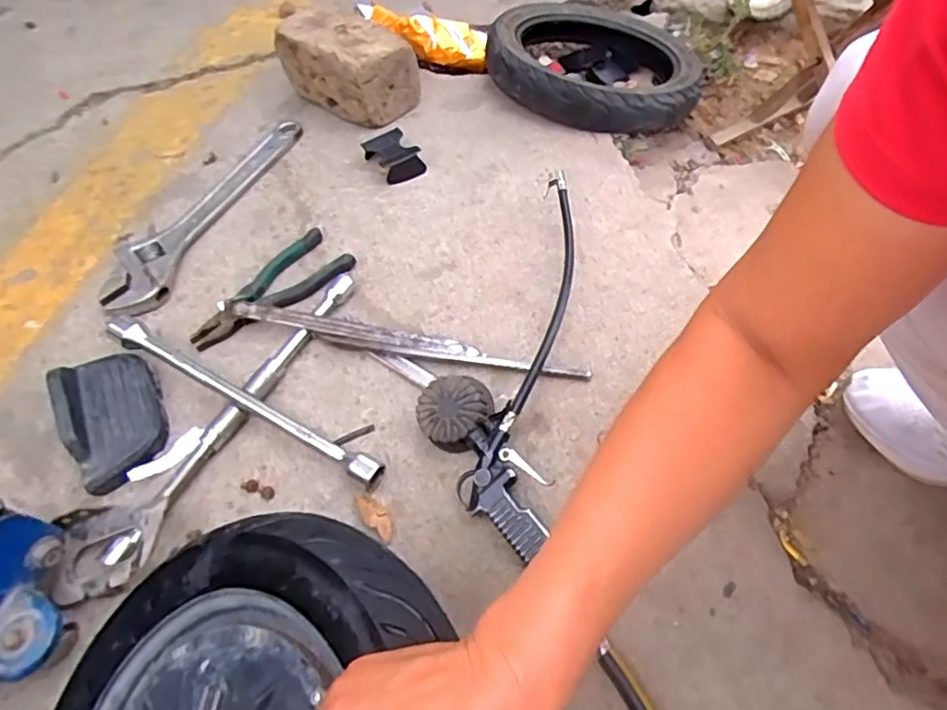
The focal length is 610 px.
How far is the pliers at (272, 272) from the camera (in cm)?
70.4
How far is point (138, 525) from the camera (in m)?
0.591
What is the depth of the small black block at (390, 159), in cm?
83.0
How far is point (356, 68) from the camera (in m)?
0.848
